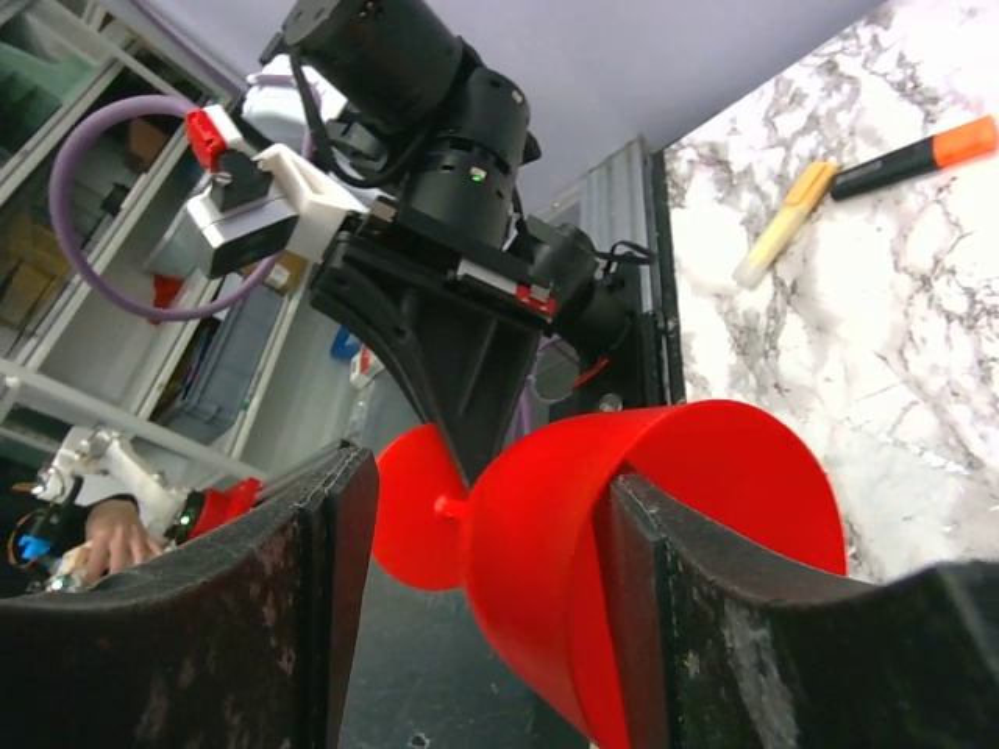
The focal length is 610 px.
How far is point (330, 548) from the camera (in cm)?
10.8
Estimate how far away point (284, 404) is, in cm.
240.9
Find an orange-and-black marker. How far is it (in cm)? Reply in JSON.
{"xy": [945, 149], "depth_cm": 42.0}
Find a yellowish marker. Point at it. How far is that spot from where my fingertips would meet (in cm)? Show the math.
Where the fingertips would meet: pixel (480, 459), depth: about 14.9 cm
Yellowish marker: pixel (814, 183), depth: about 49.3 cm
Ahead = object depth - fingertip depth = 49.3 - 14.9 = 34.4 cm
Right of the fingertips: about 25.7 cm
Down from the fingertips: about -17.9 cm
Straight-line distance = sqrt(ahead^2 + right^2 + down^2) = sqrt(34.4^2 + 25.7^2 + (-17.9)^2) = 46.5 cm
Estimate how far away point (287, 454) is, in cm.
233.8
